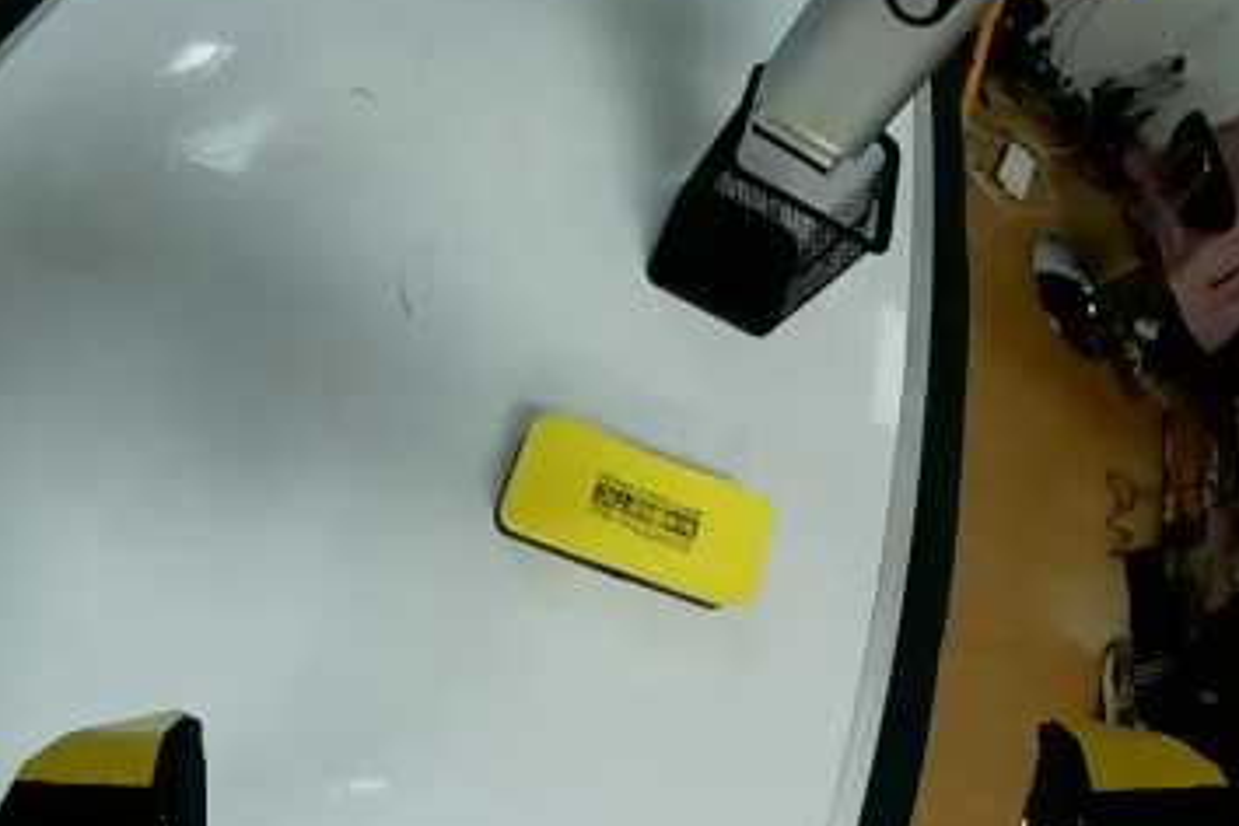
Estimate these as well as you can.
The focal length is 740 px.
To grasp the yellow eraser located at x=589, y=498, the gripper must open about 5.2 centimetres.
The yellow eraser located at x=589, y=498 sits 29.3 centimetres from the camera.
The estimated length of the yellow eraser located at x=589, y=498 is 10.9 centimetres.
